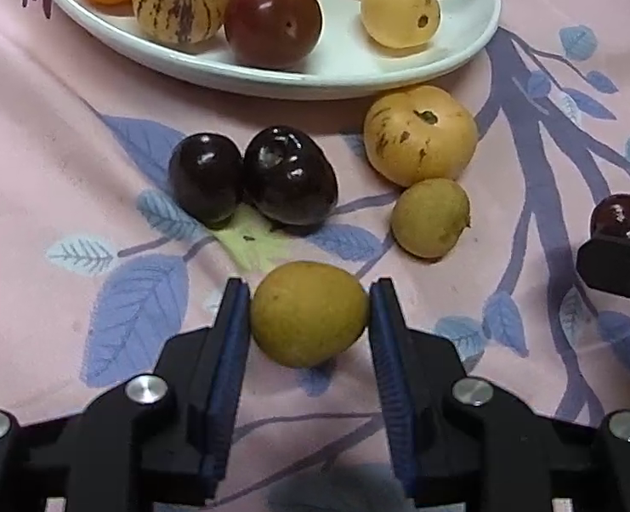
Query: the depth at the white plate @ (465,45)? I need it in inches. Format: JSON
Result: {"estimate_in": 8.6}
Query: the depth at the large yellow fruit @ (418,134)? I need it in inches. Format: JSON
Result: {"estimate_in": 7.2}
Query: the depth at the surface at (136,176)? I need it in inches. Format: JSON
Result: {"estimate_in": 6.8}
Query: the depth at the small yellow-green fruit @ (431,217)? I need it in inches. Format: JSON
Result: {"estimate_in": 6.9}
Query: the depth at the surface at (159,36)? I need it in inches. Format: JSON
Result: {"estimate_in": 7.7}
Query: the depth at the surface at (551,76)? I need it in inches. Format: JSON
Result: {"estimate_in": 10.7}
